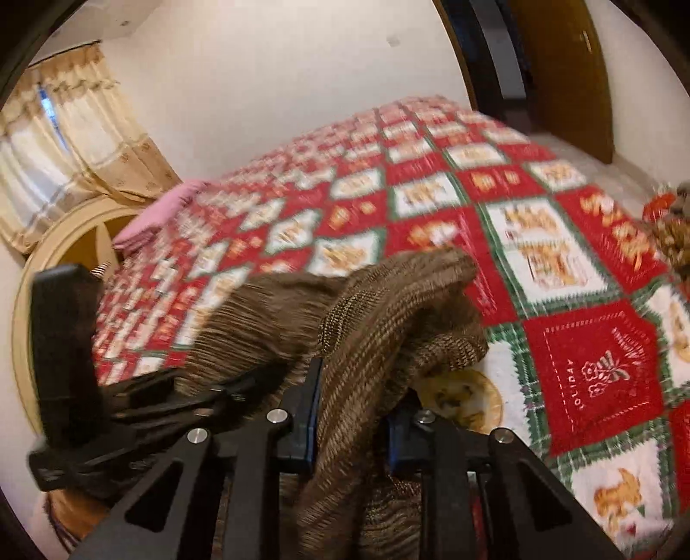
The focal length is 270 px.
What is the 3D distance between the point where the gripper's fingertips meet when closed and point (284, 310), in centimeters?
6.6

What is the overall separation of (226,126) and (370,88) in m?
1.171

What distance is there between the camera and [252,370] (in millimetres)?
141

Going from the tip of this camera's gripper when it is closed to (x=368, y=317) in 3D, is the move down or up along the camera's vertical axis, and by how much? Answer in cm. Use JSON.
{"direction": "up", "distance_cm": 2.9}

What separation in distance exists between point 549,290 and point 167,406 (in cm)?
24.0

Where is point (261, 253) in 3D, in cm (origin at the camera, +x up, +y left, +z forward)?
(5.9, 11.8, 34.6)

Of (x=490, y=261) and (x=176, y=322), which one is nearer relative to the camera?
(x=490, y=261)

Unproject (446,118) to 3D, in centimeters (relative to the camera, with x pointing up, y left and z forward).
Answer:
(41.2, -22.7, 47.7)

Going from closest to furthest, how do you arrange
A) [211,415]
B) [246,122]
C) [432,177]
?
[211,415], [432,177], [246,122]

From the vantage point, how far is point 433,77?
1431mm

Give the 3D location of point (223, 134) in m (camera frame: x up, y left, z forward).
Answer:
(1.321, 1.006, 1.677)

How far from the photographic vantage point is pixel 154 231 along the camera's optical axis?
1.070 m

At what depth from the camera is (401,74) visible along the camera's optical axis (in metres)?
1.442

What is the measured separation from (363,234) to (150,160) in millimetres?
2175

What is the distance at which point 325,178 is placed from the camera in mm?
453

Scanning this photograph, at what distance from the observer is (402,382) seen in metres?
0.082

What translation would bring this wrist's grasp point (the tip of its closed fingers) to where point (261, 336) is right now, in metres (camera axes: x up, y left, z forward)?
(0.012, 0.054, 0.028)

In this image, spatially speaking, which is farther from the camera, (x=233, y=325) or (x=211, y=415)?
(x=233, y=325)

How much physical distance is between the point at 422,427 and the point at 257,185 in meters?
0.729

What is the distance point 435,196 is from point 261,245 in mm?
246

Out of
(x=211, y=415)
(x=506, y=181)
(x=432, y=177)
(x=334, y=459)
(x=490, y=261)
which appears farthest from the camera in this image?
(x=432, y=177)

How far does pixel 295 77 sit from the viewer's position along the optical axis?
145.2 centimetres

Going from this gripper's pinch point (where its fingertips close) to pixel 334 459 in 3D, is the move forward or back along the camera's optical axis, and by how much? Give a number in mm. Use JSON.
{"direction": "back", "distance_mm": 56}

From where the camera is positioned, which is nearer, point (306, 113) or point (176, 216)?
point (176, 216)

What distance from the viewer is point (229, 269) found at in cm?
36.0

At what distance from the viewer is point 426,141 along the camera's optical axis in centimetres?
40.3

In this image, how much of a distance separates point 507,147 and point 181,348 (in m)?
0.537
